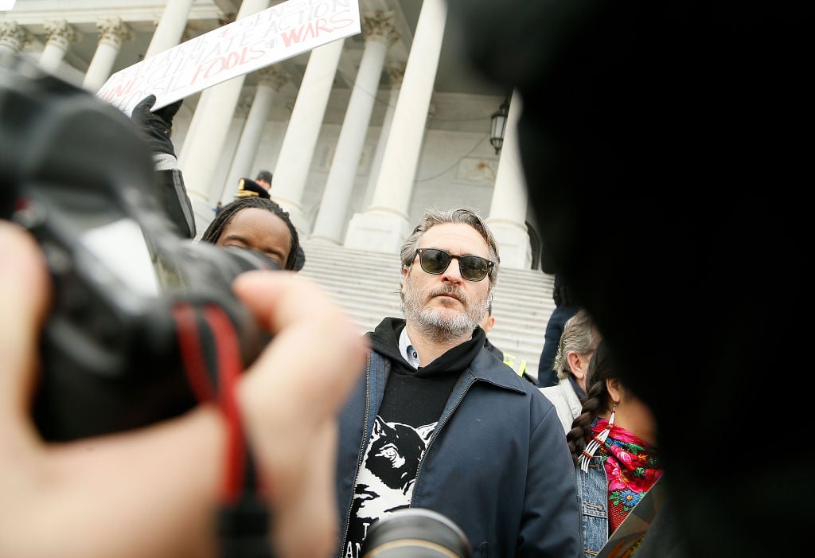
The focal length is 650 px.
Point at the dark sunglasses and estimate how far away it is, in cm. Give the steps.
Position in the image: (444, 259)
Endpoints: (415, 252), (491, 268)
Apparent span = sqrt((491 - 415)^2 + (268 - 252)^2) = 78 px
Physical span: about 15.7 cm
Distance from the camera = focal length * physical span / apparent span = 650 * 15.7 / 78 = 130.8 cm
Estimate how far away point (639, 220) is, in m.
0.473
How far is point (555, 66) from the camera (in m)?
0.479
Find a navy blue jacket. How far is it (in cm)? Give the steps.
Position in the image: (481, 462)
Endpoints: (351, 396), (579, 512)
Apparent span = sqrt((579 - 351)^2 + (512 - 396)^2) = 256 px
Physical span: about 40.0 cm
Distance from the camera = focal length * physical span / apparent span = 650 * 40.0 / 256 = 101.6 cm
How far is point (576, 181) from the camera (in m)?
0.487
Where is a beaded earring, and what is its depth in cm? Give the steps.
Position in the image: (596, 442)
Endpoints: (580, 468), (616, 403)
Apparent span = sqrt((616 - 580)^2 + (468 - 403)^2) = 74 px
Physical span: about 13.7 cm
Distance from the camera = focal length * physical span / apparent span = 650 * 13.7 / 74 = 120.3 cm
